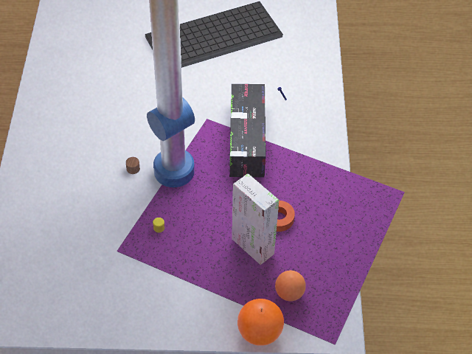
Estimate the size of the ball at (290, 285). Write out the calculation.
Real size ≈ 5.4 cm
Opposite edges: (277, 292), (303, 279)
Apparent size = √((303 − 277)² + (292 − 279)²) = 29 px
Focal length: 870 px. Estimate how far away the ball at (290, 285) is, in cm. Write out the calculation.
Distance = focal length × real size ÷ apparent size = 870 × 5.4 ÷ 29 = 162.0 cm
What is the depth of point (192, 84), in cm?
197.5
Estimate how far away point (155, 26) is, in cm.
147.0
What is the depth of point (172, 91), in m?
1.588
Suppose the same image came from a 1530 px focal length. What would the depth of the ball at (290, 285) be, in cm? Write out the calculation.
Distance = focal length × real size ÷ apparent size = 1530 × 5.4 ÷ 29 = 284.9 cm
